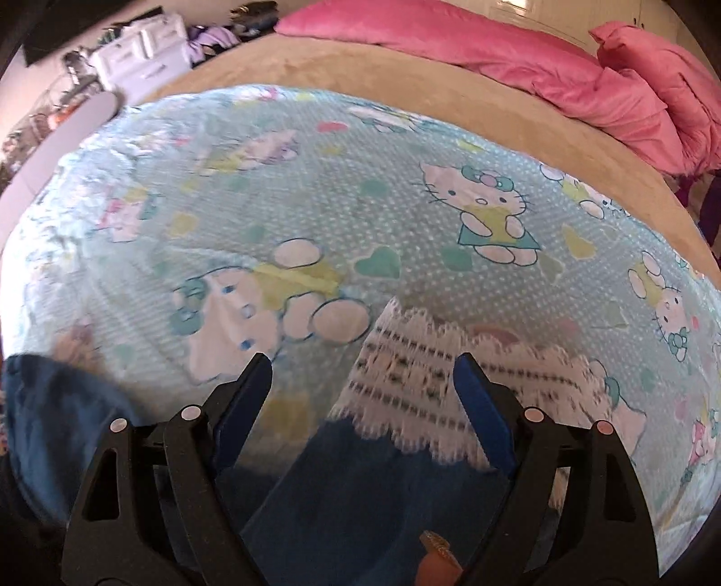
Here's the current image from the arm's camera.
Find the depth of the cartoon-cat sheet @ (361, 203). Measure in centimetres. Leave out the unit. 20.2
What is the distance between the point at (591, 319) and the denim @ (361, 496), measured point to point (centimetres)? Leave out the unit. 18.8
i need the depth for the beige blanket @ (361, 77)
Measure in centimetres. Leave out the unit. 37.2
what is distance of the point at (152, 211) to the camera
Measure in centimetres. Leave out the unit. 21.6
